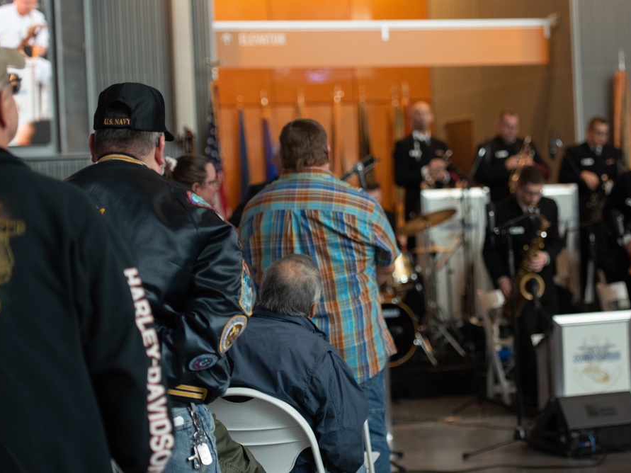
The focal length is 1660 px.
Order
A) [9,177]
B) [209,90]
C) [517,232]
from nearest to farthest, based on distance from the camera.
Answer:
[9,177] → [517,232] → [209,90]

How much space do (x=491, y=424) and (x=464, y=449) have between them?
1.16 m

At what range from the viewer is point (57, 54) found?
13655mm

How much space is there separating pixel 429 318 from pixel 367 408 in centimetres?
803

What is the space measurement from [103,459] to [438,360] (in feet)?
34.1

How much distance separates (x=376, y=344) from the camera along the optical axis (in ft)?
21.0

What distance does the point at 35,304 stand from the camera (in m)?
2.37

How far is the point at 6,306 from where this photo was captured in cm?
235

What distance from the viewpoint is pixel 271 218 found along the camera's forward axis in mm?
6200

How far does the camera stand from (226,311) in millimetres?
3558

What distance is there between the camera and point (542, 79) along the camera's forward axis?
17875 mm

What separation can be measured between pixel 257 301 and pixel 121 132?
172 cm

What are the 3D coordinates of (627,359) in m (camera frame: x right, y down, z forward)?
(1.90, 0.75, 10.12)

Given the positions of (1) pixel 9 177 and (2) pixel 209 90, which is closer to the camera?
(1) pixel 9 177

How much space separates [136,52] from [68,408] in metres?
12.1

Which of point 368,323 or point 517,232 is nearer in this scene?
point 368,323

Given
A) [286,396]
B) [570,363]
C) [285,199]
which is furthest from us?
[570,363]

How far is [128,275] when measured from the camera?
8.44 feet

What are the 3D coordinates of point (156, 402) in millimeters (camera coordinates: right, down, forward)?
(-246, 256, 2562)

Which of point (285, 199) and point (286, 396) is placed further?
point (285, 199)

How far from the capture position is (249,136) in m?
21.5

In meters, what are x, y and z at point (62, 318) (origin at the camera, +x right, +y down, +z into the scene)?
(-0.37, 0.12, 2.40)

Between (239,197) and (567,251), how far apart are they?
22.5ft
